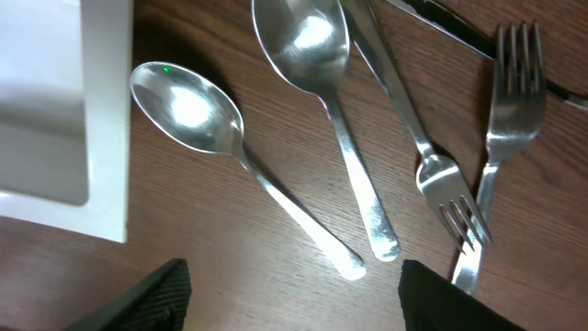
Query: What's the z-distance of pixel (166, 257) from the camera, in cm? Leave out the unit.
Result: 22
Query: What's the depth of pixel (375, 82) in this frame, in cm? Leave out the unit.
Result: 16
Query: Does the camera see pixel (16, 291) at a greater distance than pixel (70, 69)? Answer yes or no.
Result: yes
Query: How far into the scene is pixel (49, 282), counting from the camera, in cm? Leave out the unit.
Result: 24
Query: Between pixel (166, 257) and pixel (70, 69), how far is it, in cm? Leave out the unit.
Result: 14
Query: Compute the norm of the vector from pixel (49, 282) to pixel (268, 246). I need it in cm. Leave out the unit.
Result: 18
Query: So how far away from us is pixel (268, 246) in this picture, in cm? Leave out the unit.
Result: 21
Query: Is pixel (87, 255) less than 10 centimetres from the camera? Answer yes or no.
Result: no
